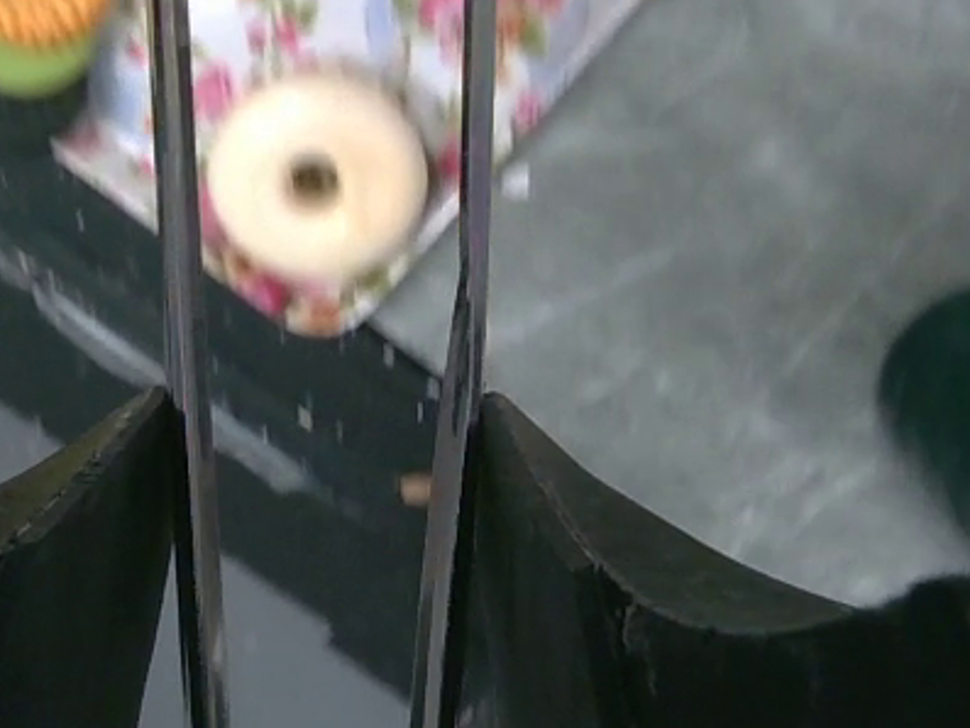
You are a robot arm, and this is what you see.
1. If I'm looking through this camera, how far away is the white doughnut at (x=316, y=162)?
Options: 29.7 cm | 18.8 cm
29.7 cm
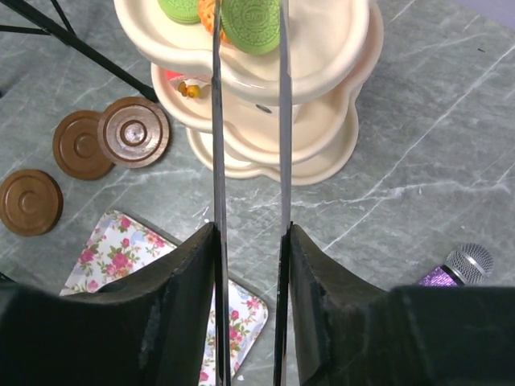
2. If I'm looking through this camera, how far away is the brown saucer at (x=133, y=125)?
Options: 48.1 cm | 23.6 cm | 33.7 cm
48.1 cm
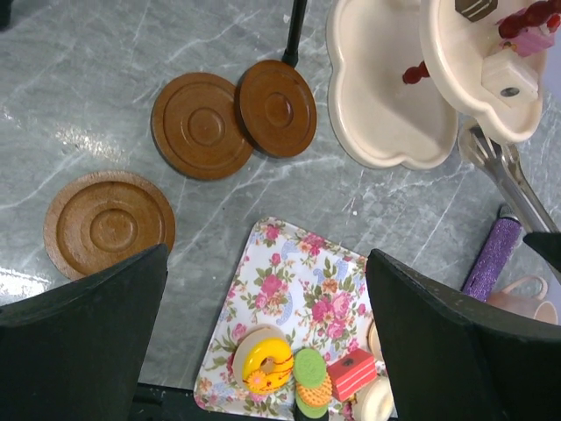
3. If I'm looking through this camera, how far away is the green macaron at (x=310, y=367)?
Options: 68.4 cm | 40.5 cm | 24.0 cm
40.5 cm
